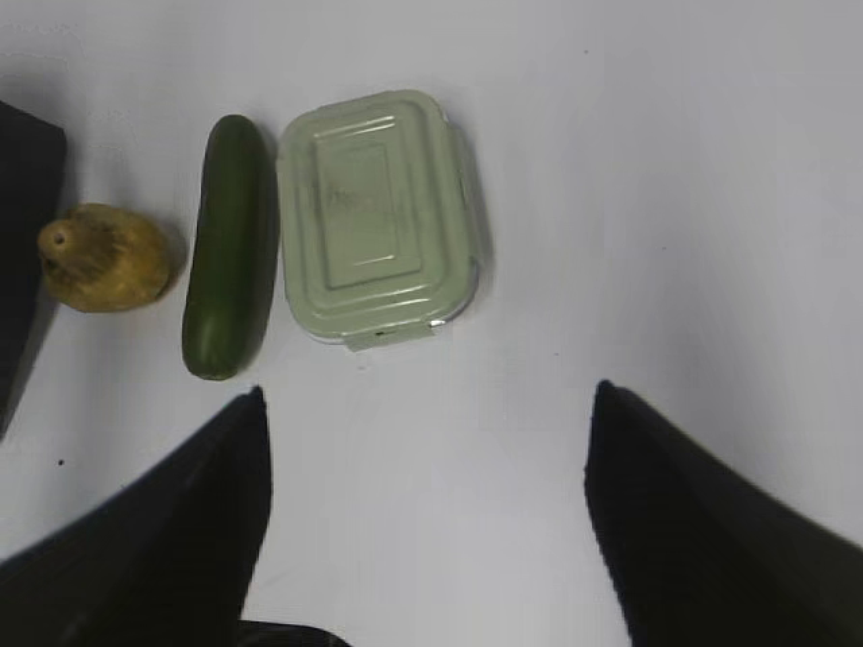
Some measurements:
Q: Give the straight-line distance between the lunch box at 378,216 and the tool tip.
1. 17 inches 2. 10 inches
A: 2
